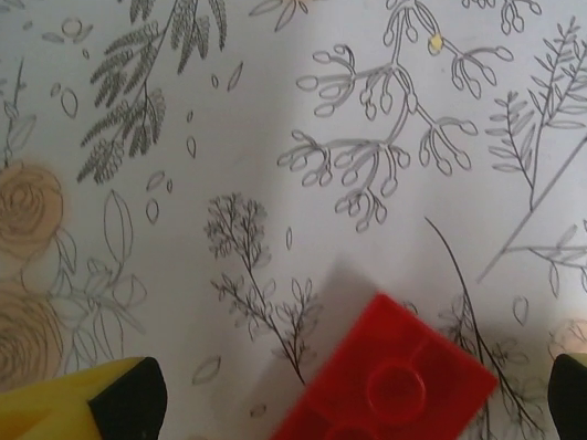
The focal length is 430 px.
What vertical jog, in the tool frame, puts the fingertips in line with the red lego?
Answer:
Go 0.6cm down.
How far must the arm move sideways so the gripper is aligned with the red lego?
Answer:
It comes to 0.7cm to the right.
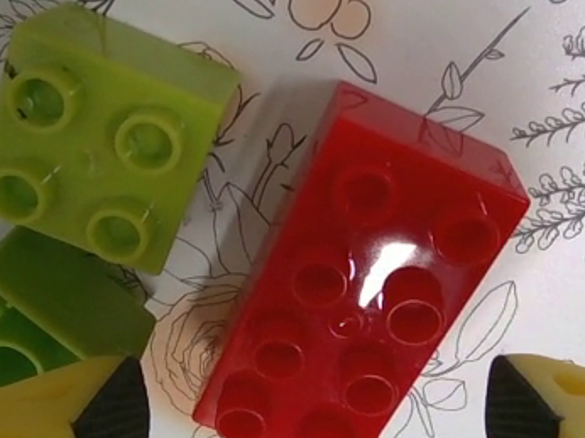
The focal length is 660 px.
What vertical jog, in the tool frame, puts the fingertips in line with the green brick at (107, 110)?
Answer:
Go 3.5cm up.
How far must the arm move sideways so the gripper is aligned with the green brick at (107, 110)?
Answer:
It comes to 3.0cm to the left.
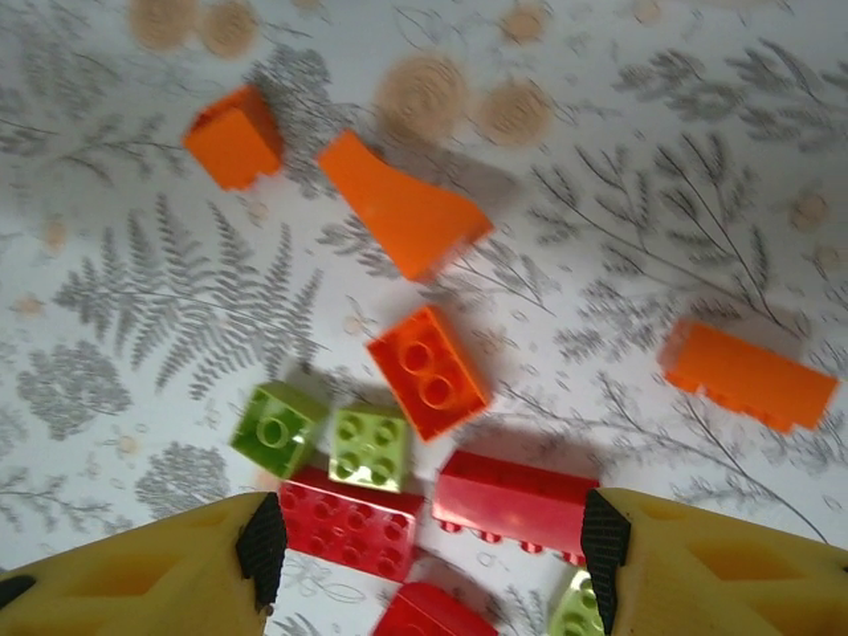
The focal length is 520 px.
What vertical jog, in the tool frame, puts the fingertips in line with the red lego at (361, 529)?
Answer:
Go 10.0cm down.
How far must the arm move sideways so the gripper is aligned with the red lego at (361, 529)?
Answer:
It comes to 2.9cm to the left.
